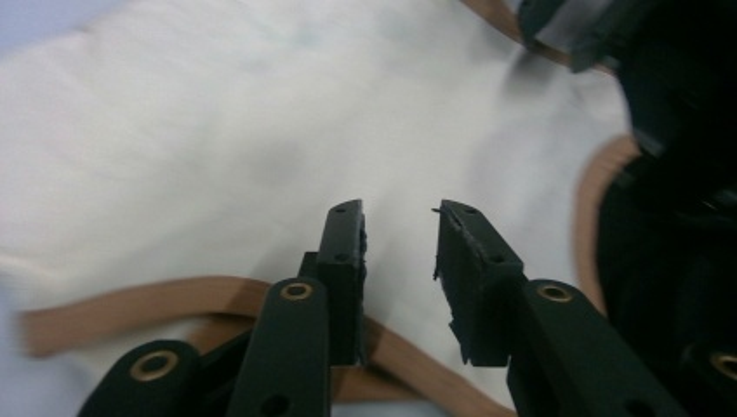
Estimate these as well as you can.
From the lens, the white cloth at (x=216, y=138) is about 15.3 cm away.
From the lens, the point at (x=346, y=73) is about 18.6 cm away.
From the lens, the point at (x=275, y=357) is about 5.3 cm away.
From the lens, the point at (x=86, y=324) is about 9.5 cm away.
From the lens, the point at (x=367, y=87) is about 18.6 cm away.
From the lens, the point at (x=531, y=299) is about 6.6 cm away.
